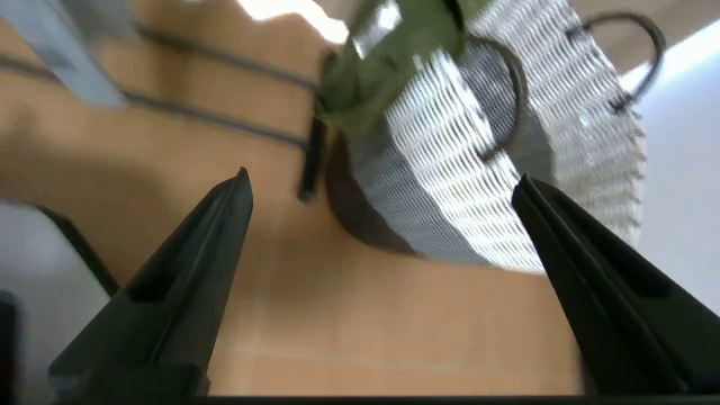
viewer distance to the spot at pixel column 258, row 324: 62.0 cm.
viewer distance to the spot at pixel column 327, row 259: 69.5 cm.
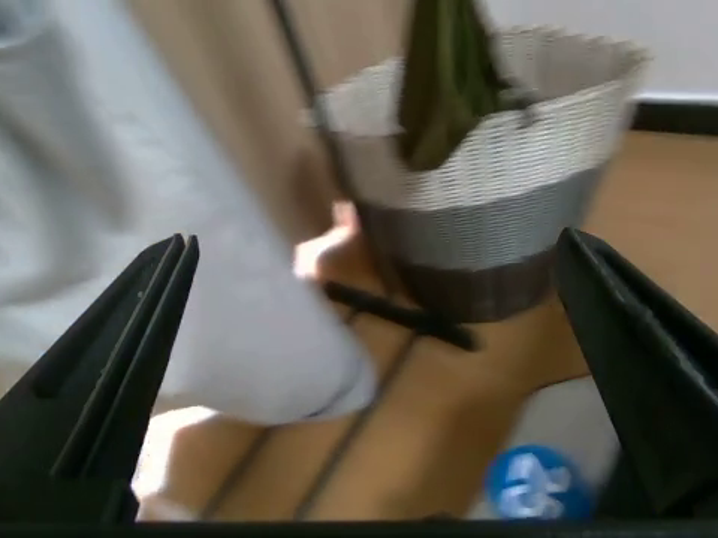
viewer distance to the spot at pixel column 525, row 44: 80.9 cm.
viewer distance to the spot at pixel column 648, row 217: 103.8 cm.
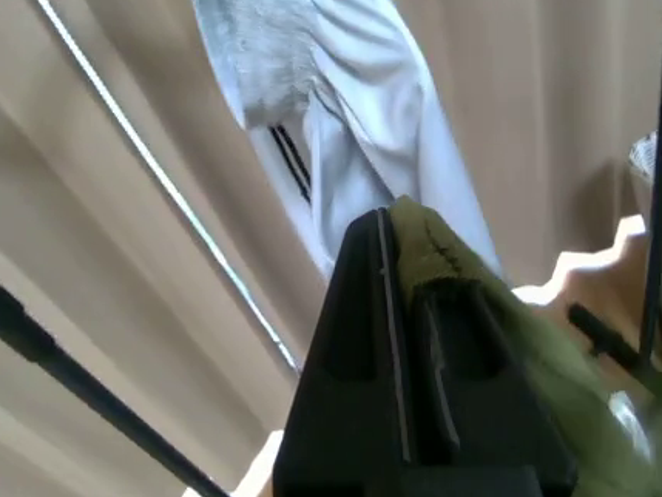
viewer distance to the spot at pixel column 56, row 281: 64.2 cm.
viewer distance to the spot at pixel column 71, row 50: 51.1 cm.
